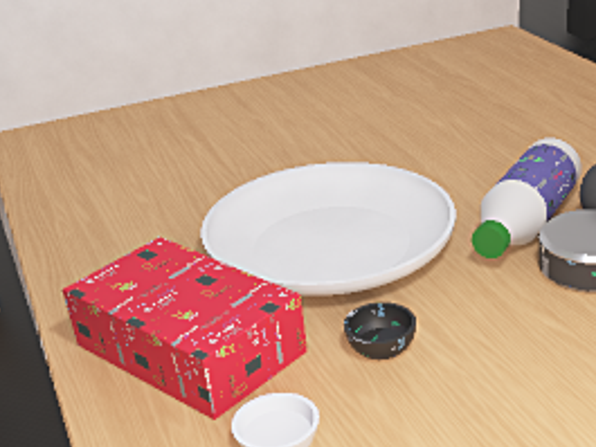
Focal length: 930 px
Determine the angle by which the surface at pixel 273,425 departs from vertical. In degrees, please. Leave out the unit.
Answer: 90
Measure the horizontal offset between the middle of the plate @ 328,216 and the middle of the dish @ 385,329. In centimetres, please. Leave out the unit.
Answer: 16.0
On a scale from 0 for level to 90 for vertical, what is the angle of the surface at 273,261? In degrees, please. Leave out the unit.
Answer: 1
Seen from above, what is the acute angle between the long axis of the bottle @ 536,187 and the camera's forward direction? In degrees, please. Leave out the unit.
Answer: 36
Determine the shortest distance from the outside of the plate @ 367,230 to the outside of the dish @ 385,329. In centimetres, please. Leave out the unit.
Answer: 2.2
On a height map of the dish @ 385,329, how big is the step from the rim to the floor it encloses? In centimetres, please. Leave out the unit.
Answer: 1.8
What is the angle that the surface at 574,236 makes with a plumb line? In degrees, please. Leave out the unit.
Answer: 90
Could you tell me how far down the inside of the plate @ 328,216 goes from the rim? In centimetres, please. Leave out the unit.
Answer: 2.7
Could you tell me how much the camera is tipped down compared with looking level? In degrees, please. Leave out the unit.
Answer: 28
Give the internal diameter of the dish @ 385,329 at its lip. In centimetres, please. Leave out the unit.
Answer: 4.8
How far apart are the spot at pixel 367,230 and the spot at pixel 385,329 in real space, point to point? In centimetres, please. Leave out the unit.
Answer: 15.9
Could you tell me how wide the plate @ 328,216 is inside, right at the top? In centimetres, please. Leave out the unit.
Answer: 21.5
